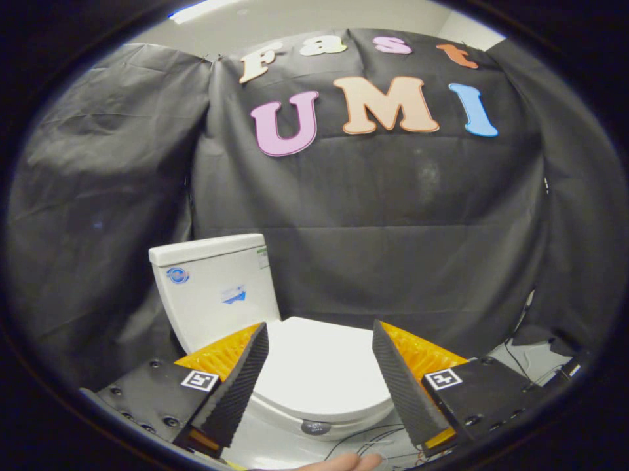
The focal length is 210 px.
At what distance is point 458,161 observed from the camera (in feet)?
1.969

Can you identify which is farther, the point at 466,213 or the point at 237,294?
the point at 466,213

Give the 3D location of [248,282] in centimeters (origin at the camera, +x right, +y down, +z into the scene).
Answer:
(-18.9, 15.3, 57.8)

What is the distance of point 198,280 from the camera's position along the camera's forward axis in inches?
18.20

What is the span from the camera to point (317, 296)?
31.87 inches

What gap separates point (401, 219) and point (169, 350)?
3.269 feet

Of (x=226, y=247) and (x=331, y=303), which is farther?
(x=331, y=303)

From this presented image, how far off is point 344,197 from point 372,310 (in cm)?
49.9

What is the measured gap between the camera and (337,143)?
70.3 cm

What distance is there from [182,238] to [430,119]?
3.601ft

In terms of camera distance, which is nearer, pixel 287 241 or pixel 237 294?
pixel 237 294

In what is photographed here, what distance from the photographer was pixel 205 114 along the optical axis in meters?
0.804

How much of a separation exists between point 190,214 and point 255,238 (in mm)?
440

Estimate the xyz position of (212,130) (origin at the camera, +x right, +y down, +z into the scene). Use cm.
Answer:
(-48.8, -57.4, 82.0)

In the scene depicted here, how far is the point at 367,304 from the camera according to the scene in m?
0.758

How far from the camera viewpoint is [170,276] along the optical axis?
1.330 ft

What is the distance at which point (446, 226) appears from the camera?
2.170 feet
